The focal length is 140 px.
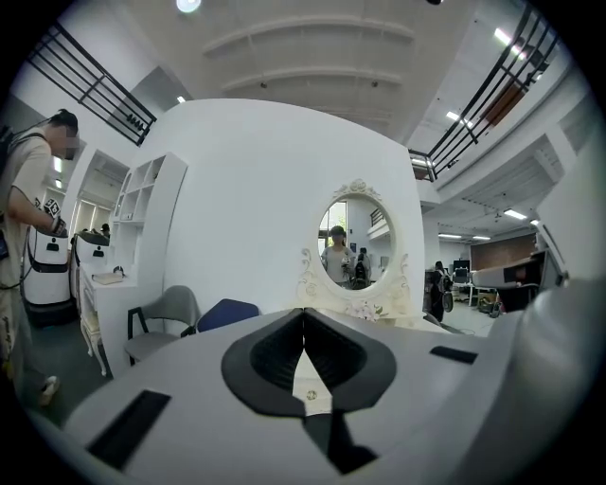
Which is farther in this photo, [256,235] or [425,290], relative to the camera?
[425,290]

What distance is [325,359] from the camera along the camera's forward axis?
0.078m

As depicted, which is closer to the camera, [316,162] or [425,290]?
[316,162]

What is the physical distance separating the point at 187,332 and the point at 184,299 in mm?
302

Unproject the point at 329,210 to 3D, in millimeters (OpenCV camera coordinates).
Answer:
(164, -184, 856)

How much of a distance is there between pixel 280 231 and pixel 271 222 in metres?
0.091

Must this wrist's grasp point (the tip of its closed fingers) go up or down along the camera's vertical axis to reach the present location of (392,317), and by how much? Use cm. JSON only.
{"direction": "down", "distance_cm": 32.8}

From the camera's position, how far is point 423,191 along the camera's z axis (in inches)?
92.70

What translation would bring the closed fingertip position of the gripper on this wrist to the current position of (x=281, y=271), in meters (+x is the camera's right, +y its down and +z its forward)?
(-0.132, 0.133, 0.741)

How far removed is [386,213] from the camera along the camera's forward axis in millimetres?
783

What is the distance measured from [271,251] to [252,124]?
1.191 metres

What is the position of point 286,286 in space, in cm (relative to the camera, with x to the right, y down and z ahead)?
(-9.4, 27.5, 83.3)

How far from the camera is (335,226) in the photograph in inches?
33.41

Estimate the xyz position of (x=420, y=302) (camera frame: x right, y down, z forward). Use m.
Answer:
(0.745, 0.390, 0.706)

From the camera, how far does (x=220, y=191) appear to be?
99.2cm

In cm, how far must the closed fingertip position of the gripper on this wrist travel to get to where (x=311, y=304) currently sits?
72.0

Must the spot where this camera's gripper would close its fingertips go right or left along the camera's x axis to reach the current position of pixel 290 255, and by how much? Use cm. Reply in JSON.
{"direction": "left", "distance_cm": 8.0}

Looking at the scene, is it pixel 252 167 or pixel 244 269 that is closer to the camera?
pixel 244 269

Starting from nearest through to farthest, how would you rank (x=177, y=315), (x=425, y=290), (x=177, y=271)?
(x=177, y=315), (x=177, y=271), (x=425, y=290)

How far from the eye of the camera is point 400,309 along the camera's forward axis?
67.4cm

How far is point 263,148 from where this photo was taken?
1.000 metres

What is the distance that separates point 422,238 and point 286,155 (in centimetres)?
109.9

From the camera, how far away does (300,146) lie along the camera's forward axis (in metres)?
0.961

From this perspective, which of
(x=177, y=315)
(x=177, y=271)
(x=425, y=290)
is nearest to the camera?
(x=177, y=315)

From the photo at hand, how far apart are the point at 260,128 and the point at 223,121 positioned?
0.541m

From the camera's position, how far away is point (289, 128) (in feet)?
3.304

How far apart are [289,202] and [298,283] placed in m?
0.510
